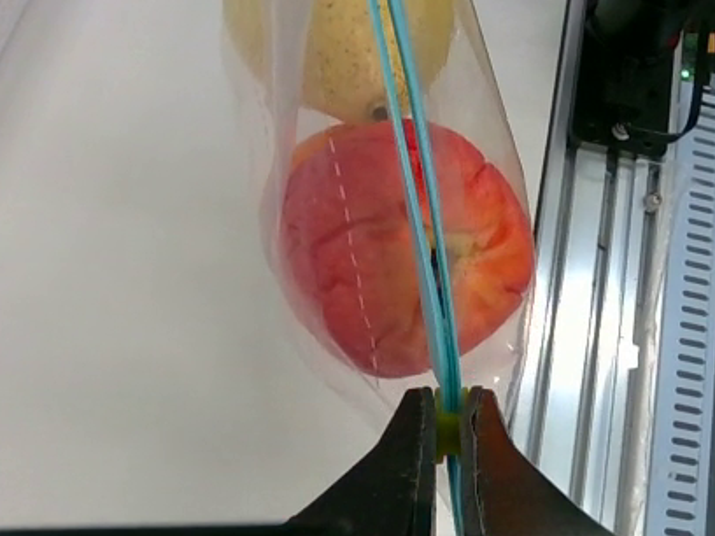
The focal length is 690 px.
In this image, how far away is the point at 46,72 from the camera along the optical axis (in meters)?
0.465

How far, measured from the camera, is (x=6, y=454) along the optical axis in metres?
0.388

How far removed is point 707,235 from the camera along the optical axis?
44.6 centimetres

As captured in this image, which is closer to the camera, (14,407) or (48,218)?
(14,407)

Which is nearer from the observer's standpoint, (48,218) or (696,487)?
(696,487)

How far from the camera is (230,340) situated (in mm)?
412

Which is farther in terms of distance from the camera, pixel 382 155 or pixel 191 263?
pixel 191 263

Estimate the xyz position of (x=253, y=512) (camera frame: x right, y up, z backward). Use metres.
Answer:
(-0.058, -0.136, -0.381)

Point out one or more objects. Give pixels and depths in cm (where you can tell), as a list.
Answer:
- yellow pear (325, 21)
- red fruit (384, 258): 15.9 cm

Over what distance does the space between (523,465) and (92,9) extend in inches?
18.71

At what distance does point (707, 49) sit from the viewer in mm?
488

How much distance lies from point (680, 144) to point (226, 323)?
332 millimetres

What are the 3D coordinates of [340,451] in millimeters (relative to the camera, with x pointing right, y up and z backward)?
(-9, -106, -393)

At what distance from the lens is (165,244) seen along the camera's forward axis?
1.410 ft

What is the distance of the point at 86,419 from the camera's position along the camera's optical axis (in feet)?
1.296

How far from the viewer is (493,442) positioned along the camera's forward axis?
0.346 feet

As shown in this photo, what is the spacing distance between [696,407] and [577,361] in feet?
0.271
